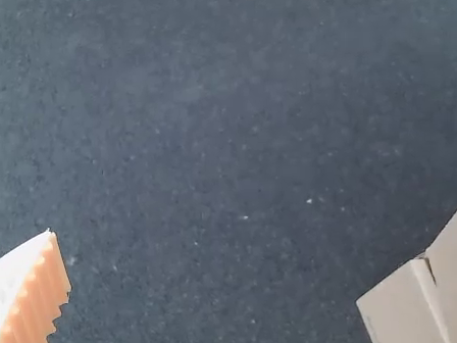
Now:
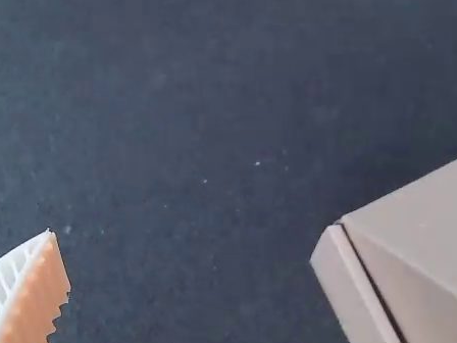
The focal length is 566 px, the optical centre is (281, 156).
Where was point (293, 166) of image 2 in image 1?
[349, 207]
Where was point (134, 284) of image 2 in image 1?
[151, 335]
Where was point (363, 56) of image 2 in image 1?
[426, 88]
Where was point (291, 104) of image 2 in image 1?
[348, 135]
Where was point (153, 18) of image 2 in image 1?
[189, 21]
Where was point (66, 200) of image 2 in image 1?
[71, 225]
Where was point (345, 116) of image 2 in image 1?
[407, 154]
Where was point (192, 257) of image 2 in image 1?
[225, 308]
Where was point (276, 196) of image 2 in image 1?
[329, 241]
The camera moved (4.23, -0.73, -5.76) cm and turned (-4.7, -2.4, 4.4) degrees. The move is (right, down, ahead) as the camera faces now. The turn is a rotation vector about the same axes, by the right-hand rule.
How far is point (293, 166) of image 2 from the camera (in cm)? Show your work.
Same point in image 1: (349, 207)
Lens distortion: small
With the camera's turn undone = (349, 207) rotated by (4.7, 2.4, -4.4) degrees = (375, 154)
Disparity in x = 375 - 293 = 82 px
Pixels from centre = 375 - 281 = 94 px
Depth = (focal length * move right - pixels from centre * move ahead) / disparity = (566 * 4.23 - 94 * (-5.76)) / 82 = (2394.18 - (-541.44)) / 82 = 2935.62 / 82 = 35.8 cm
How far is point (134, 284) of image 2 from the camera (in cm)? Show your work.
Same point in image 1: (151, 335)
Lens distortion: too large to triangulate
Depth ≈ 32.3 cm
